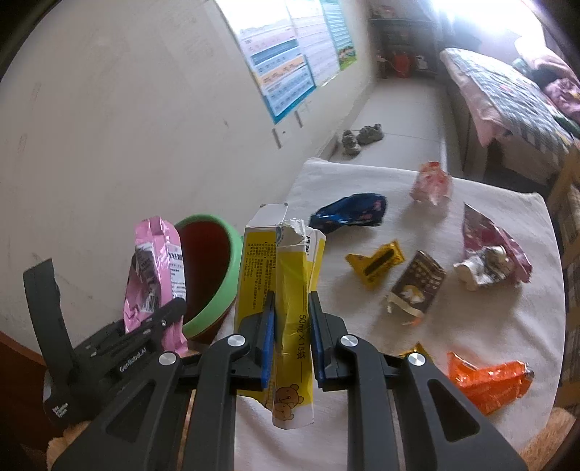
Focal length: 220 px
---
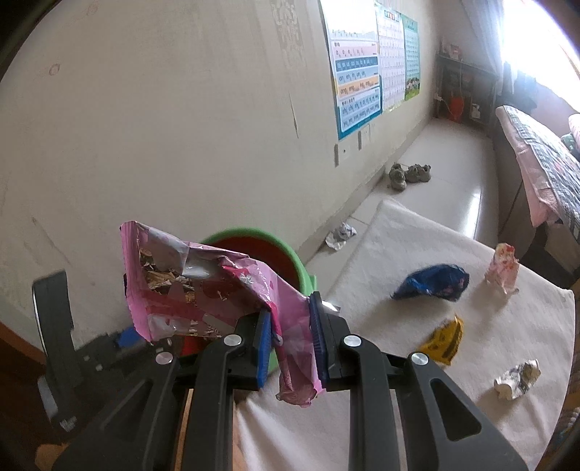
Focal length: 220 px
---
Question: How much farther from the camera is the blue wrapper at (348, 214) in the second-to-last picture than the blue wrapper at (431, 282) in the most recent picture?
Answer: 2.5 in

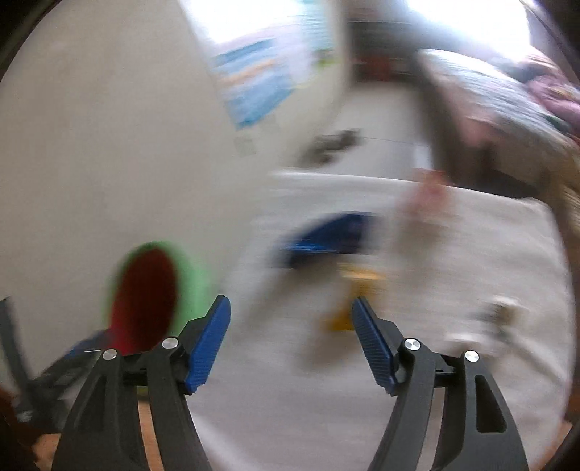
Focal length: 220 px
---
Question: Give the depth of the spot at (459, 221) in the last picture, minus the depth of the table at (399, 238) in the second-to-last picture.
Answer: -3.7 in

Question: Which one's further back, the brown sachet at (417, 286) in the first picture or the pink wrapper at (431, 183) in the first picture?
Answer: the pink wrapper

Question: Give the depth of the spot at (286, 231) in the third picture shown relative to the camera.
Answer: approx. 12.0 in

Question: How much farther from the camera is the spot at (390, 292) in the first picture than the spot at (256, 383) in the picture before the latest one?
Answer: 6.9 in

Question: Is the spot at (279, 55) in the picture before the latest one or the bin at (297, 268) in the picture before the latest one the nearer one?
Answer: the bin at (297, 268) in the picture before the latest one

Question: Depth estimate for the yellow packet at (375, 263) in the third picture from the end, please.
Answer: approx. 9.9 in

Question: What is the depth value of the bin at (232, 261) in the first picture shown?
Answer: approx. 12.6 in

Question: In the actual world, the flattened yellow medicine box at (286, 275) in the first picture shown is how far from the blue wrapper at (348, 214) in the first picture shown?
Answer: approx. 9.2 in

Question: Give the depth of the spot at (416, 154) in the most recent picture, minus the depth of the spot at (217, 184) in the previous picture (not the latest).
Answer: 20.8 in

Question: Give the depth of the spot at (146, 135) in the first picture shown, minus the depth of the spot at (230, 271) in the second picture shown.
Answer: 11.4 in

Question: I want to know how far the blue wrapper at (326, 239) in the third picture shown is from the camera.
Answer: approx. 9.5 in

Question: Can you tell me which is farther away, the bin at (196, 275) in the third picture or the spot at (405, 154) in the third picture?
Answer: the spot at (405, 154) in the third picture

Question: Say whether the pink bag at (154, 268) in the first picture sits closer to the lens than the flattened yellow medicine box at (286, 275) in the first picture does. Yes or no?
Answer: no

